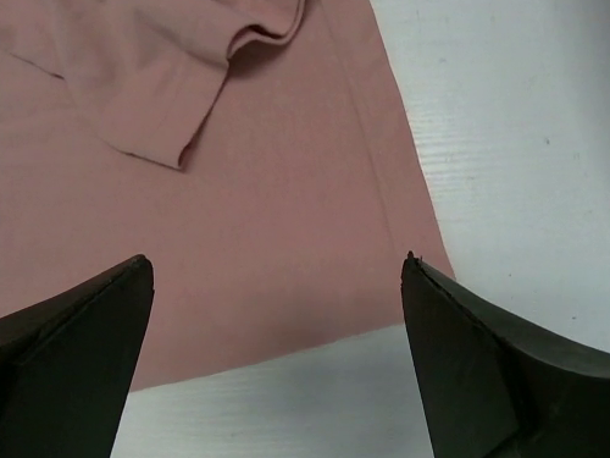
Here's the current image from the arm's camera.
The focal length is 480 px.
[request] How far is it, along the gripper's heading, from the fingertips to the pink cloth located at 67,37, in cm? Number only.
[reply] 16.6
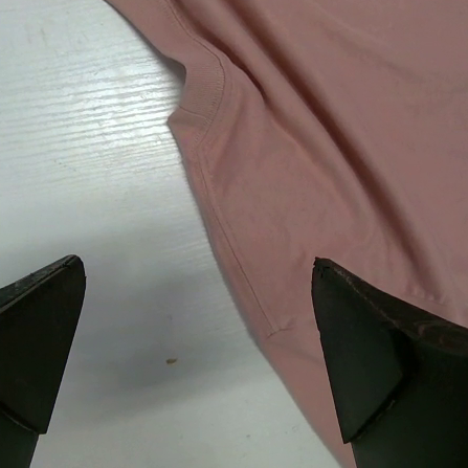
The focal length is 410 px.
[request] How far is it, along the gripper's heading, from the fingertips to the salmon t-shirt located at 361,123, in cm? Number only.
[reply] 14.2
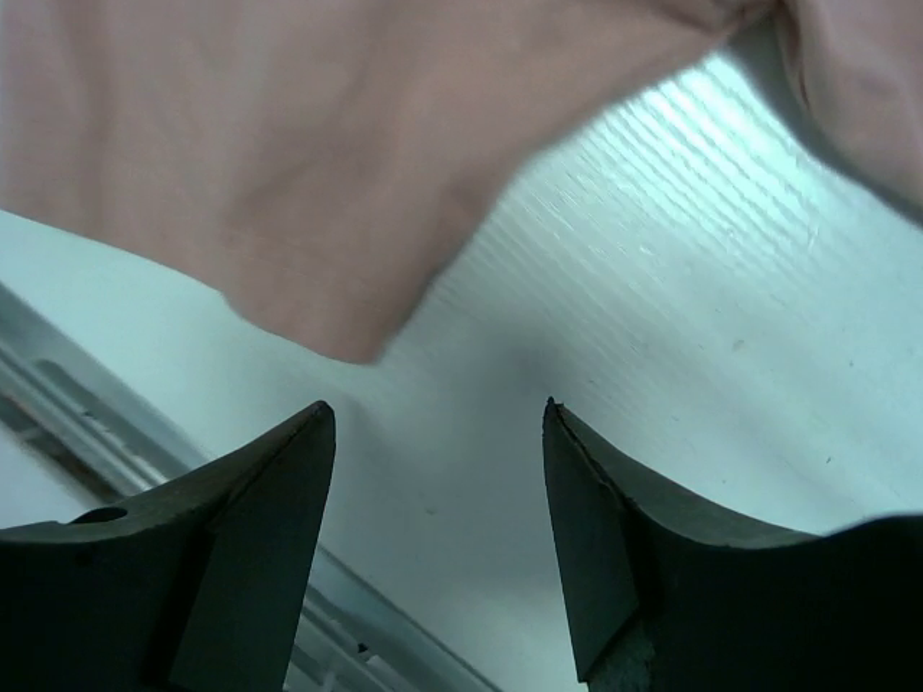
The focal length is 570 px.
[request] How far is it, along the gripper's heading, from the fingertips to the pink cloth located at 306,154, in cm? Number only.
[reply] 5.9
